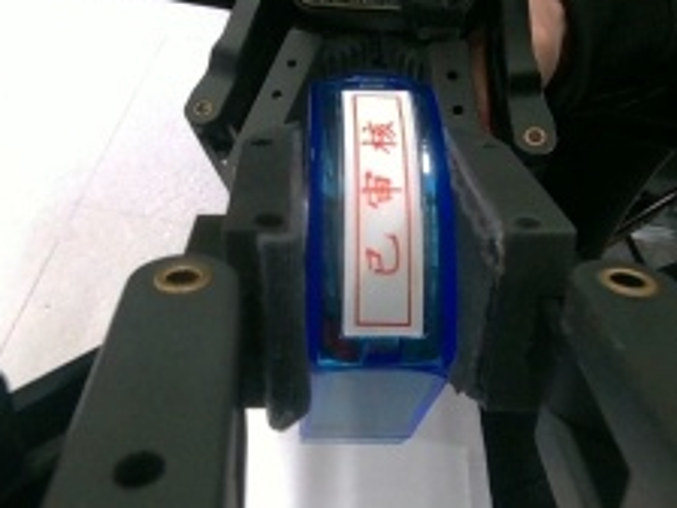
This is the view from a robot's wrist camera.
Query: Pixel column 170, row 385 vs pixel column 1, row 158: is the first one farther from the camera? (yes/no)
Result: No
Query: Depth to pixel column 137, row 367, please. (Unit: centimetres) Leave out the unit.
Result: 6.4
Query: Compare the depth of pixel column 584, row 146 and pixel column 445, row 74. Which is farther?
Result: pixel column 584, row 146
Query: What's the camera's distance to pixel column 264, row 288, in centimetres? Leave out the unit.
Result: 8.5
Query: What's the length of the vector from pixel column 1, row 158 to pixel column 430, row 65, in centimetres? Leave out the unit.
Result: 25.7
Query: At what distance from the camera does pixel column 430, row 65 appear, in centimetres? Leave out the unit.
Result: 17.8
